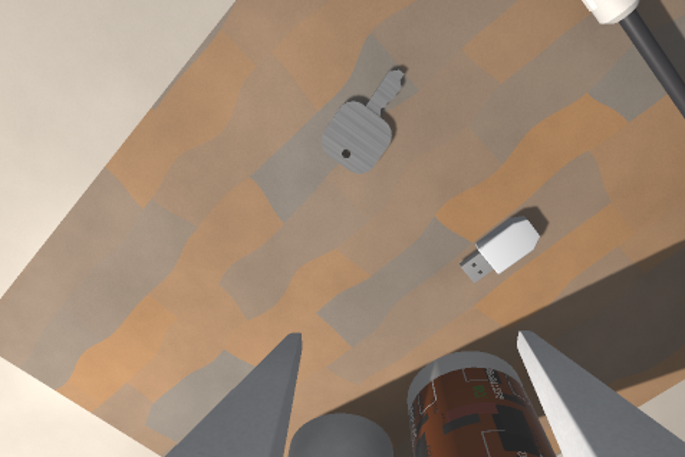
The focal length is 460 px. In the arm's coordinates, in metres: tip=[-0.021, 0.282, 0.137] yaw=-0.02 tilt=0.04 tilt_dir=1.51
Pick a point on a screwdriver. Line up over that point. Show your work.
Screwdriver: pixel (652, 56)
Where the gripper would land: (387, 196)
Error right in the image ≈ 0.104 m
Error up in the image ≈ 0.059 m
Image right, in the arm's axes = (cos(yaw), sin(yaw)) = (cos(-0.02), sin(-0.02)) = (1.000, -0.020)
Image up, in the arm's axes = (-sin(yaw), cos(yaw)) = (0.020, 1.000)
Move = error right * image right + error up * image up = 0.104 * (1.000, -0.020) + 0.059 * (0.020, 1.000) = (0.105, 0.057) m
Goal = tip + move = (-0.021, 0.282) + (0.105, 0.057) = (0.084, 0.339) m
Distance to move = sqrt(0.105^2 + 0.057^2) = 0.119 m
Lined up before the move (within 0.02 m)? 0.119 >= 0.02, so no
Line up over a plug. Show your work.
Plug: pixel (501, 247)
Where the gripper would land: (387, 196)
Error right in the image ≈ 0.055 m
Error up in the image ≈ -0.023 m
Image right, in the arm's axes = (cos(yaw), sin(yaw)) = (cos(-0.02), sin(-0.02)) = (1.000, -0.020)
Image up, in the arm's axes = (-sin(yaw), cos(yaw)) = (0.020, 1.000)
Move = error right * image right + error up * image up = 0.055 * (1.000, -0.020) + (-0.023) * (0.020, 1.000) = (0.055, -0.024) m
Goal = tip + move = (-0.021, 0.282) + (0.055, -0.024) = (0.034, 0.258) m
Distance to move = sqrt(0.055^2 + (-0.024)^2) = 0.060 m
Lined up before the move (within 0.02 m)? 0.060 >= 0.02, so no
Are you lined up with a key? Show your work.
Key: pixel (362, 128)
Where the gripper would land: (387, 196)
Error right in the image ≈ -0.012 m
Error up in the image ≈ 0.032 m
Image right, in the arm's axes = (cos(yaw), sin(yaw)) = (cos(-0.02), sin(-0.02)) = (1.000, -0.020)
Image up, in the arm's axes = (-sin(yaw), cos(yaw)) = (0.020, 1.000)
Move = error right * image right + error up * image up = -0.012 * (1.000, -0.020) + 0.032 * (0.020, 1.000) = (-0.011, 0.032) m
Goal = tip + move = (-0.021, 0.282) + (-0.011, 0.032) = (-0.032, 0.314) m
Distance to move = sqrt((-0.011)^2 + 0.032^2) = 0.034 m
Lined up (within 0.02 m)? 0.034 >= 0.02, so no
